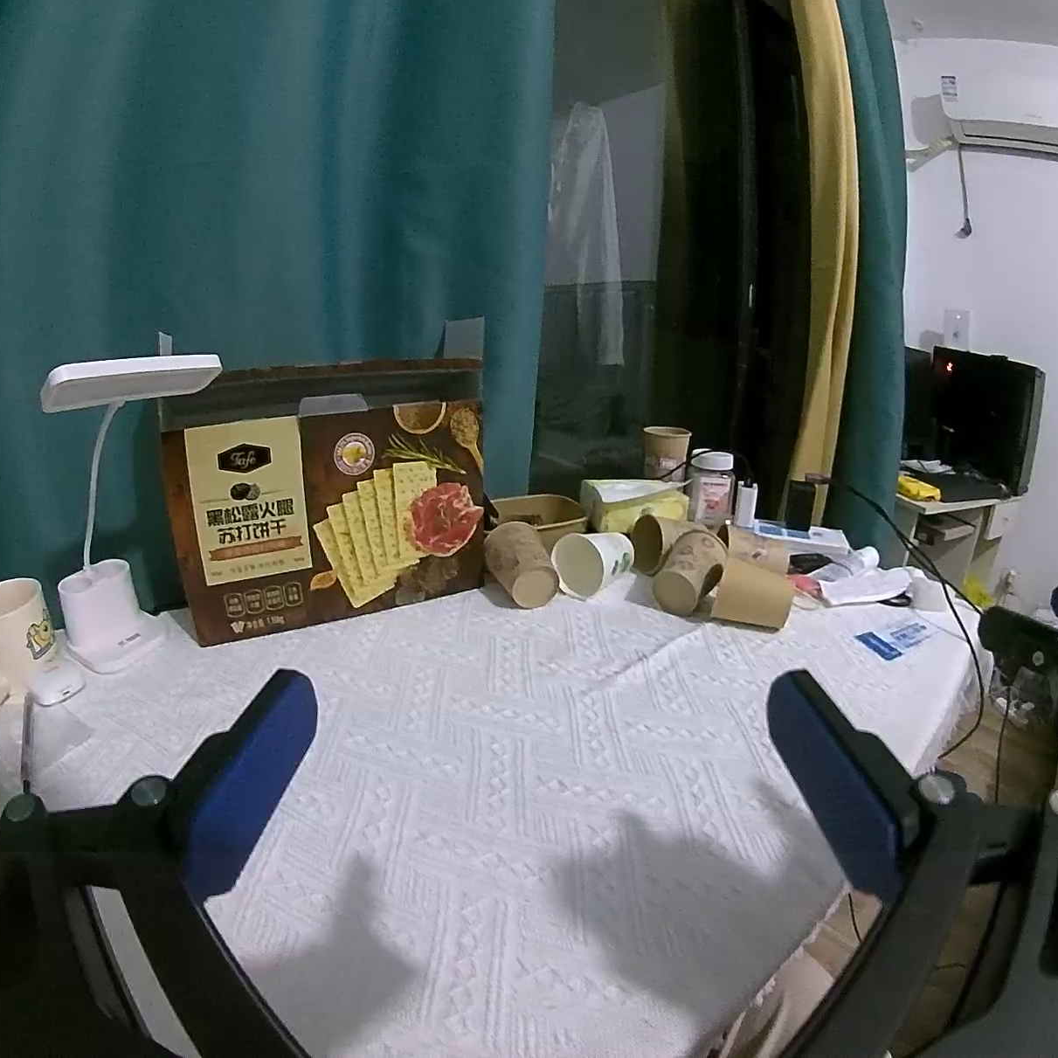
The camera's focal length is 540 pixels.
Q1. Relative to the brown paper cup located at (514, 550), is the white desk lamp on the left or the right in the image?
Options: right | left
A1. left

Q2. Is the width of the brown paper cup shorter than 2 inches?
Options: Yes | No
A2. No

